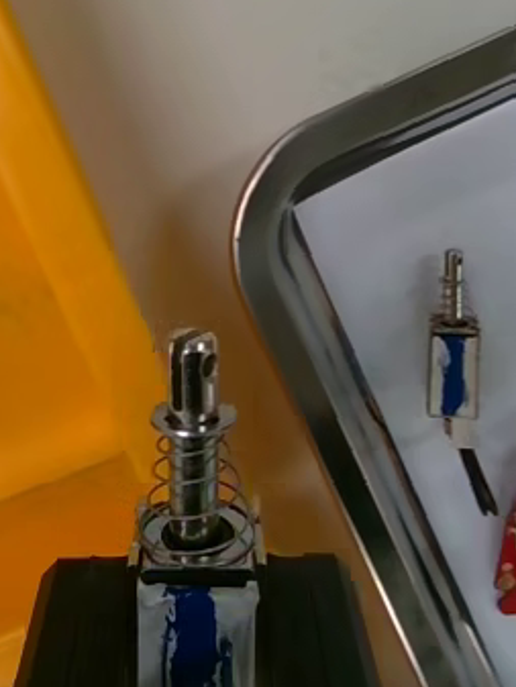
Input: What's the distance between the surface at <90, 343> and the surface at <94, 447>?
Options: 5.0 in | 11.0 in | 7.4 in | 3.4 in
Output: 3.4 in
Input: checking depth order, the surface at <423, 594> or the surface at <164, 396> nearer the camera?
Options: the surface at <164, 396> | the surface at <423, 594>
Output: the surface at <164, 396>
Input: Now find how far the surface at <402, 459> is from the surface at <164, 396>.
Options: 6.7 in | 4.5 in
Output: 4.5 in
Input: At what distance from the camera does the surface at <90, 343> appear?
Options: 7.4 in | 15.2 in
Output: 7.4 in
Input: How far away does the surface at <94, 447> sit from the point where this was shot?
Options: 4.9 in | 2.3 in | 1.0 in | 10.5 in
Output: 10.5 in
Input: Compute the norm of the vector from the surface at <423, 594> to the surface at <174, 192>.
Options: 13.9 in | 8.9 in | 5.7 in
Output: 5.7 in
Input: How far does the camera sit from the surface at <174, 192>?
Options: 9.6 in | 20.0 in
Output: 9.6 in
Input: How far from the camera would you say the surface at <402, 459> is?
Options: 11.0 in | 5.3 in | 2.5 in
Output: 11.0 in
